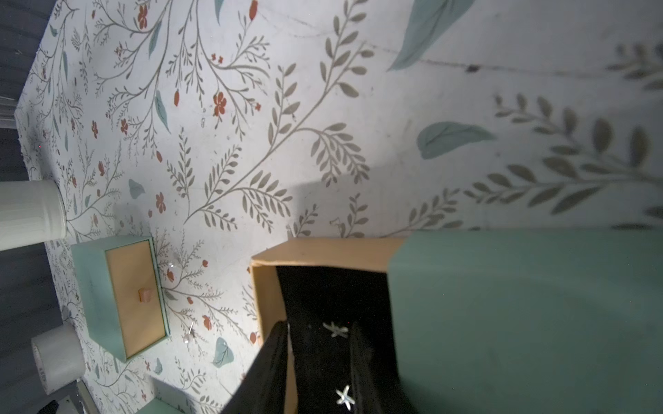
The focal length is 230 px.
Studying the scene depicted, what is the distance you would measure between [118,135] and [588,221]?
0.317 m

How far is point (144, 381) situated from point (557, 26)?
1.382ft

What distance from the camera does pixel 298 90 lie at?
0.367ft

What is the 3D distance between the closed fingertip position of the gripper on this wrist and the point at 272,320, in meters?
0.026

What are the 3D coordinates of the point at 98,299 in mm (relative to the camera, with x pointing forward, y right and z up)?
(206, -197, -80)

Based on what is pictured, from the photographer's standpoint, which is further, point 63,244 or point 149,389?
point 63,244

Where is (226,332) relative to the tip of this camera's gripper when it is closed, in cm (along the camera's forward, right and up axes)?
(7.6, -7.1, -3.9)

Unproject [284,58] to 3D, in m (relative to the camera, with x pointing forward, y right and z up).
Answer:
(0.114, -0.018, 0.066)

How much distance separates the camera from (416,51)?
0.084 metres

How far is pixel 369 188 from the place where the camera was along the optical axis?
10.1 cm

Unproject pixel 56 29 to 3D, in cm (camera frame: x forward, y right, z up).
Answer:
(26.9, -30.8, 18.9)

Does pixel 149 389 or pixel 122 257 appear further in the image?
pixel 149 389

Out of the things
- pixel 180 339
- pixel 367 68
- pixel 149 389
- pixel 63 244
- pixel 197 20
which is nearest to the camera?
pixel 367 68

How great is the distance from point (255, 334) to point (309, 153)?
119 millimetres

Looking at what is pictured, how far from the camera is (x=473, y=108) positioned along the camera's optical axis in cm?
7.8

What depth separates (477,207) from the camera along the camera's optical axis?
81 mm

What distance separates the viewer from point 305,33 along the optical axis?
4.18 inches

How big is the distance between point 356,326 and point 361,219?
0.132 feet

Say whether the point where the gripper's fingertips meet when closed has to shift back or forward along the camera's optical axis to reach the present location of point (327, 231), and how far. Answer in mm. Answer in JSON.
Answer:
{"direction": "forward", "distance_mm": 19}

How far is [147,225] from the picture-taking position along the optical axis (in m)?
0.214

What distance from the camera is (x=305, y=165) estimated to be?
116 mm

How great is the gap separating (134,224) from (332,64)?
9.44 inches

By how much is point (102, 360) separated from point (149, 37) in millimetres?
442

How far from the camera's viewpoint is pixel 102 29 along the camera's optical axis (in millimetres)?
209

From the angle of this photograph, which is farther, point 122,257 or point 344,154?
point 122,257

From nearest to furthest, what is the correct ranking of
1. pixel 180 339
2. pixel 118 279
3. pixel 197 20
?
1. pixel 197 20
2. pixel 118 279
3. pixel 180 339

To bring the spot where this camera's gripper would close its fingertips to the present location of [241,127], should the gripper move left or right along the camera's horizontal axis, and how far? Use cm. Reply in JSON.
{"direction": "left", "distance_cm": 4.7}
